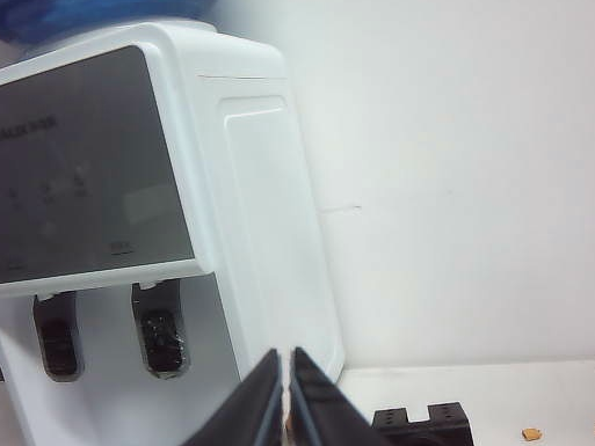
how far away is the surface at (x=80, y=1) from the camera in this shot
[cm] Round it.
41 cm
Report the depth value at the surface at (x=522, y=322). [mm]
577 mm
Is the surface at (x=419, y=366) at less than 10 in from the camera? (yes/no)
no
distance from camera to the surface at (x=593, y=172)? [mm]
529 mm
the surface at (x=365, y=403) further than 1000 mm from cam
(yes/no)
no
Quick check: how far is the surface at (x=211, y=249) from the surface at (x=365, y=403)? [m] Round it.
0.28 m
